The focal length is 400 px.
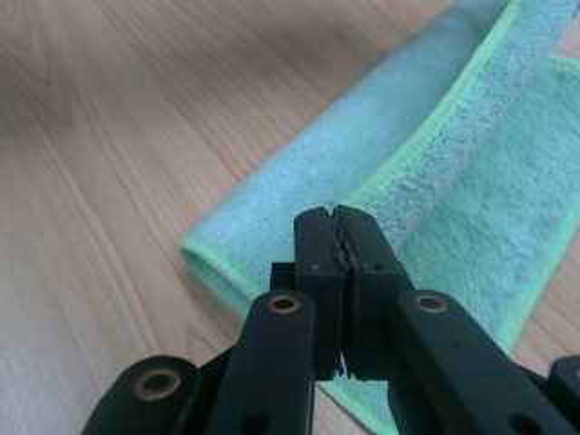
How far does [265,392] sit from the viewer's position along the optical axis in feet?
0.171

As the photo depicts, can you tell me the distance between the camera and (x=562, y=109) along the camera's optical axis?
0.230 m

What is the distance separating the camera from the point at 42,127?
0.220m

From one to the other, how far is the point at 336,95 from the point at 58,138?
0.517 feet

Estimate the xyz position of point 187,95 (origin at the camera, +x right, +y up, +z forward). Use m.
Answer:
(-0.060, 0.072, 0.233)

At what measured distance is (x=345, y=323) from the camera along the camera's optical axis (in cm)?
8.0

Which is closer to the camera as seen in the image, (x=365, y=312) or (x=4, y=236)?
(x=365, y=312)

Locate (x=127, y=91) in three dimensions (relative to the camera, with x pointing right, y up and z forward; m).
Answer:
(-0.096, 0.075, 0.235)

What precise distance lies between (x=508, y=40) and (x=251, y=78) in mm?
139

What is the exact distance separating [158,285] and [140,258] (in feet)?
0.055

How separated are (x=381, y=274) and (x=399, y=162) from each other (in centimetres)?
8.8

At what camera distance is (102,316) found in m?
0.166

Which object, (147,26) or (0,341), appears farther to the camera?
(147,26)

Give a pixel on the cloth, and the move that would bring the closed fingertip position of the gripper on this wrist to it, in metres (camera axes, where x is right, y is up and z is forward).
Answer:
(501,198), offset (0.096, 0.016, 0.085)

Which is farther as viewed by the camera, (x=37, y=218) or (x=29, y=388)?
(x=37, y=218)

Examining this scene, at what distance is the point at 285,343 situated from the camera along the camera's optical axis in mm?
62

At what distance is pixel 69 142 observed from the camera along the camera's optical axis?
0.703 feet

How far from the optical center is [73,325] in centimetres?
16.4
